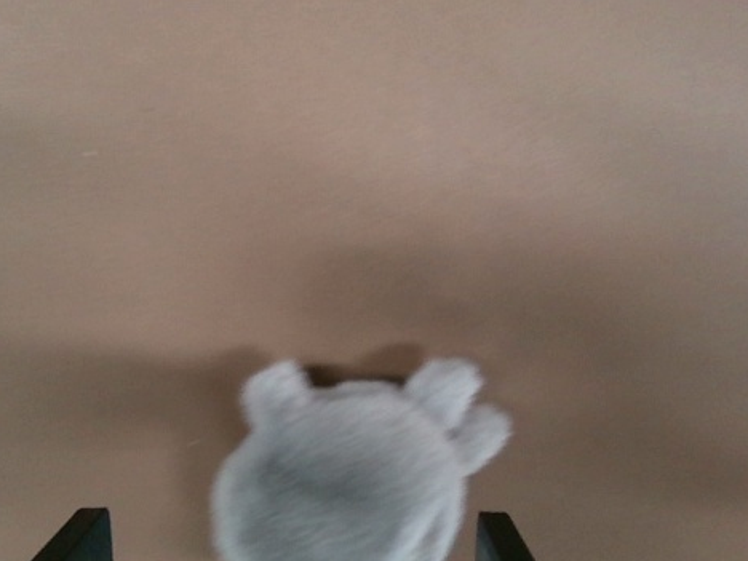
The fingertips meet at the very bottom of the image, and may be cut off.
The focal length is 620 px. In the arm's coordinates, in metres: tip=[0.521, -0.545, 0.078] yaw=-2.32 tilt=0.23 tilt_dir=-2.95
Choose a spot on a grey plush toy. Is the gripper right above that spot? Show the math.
Grey plush toy: at (339, 496)
Going straight down, the gripper lands at: (279, 482)
Gap right in the picture ≈ 0.019 m
Gap up in the picture ≈ -0.004 m
Picture right, in the arm's axes = (cos(yaw), sin(yaw)) = (cos(-2.32), sin(-2.32)) = (-0.681, -0.732)
Picture up, in the arm's axes = (-sin(yaw), cos(yaw)) = (0.732, -0.681)
Move = gap right × picture right + gap up × picture up = 0.019 × (-0.681, -0.732) + (-0.004) × (0.732, -0.681) = (-0.016, -0.011) m
Goal = tip + move = (0.521, -0.545) + (-0.016, -0.011) = (0.505, -0.556) m
Distance to move = √((-0.016)² + (-0.011)²) = 0.019 m
Lined up (within 0.02 m)? 0.019 < 0.02, so yes
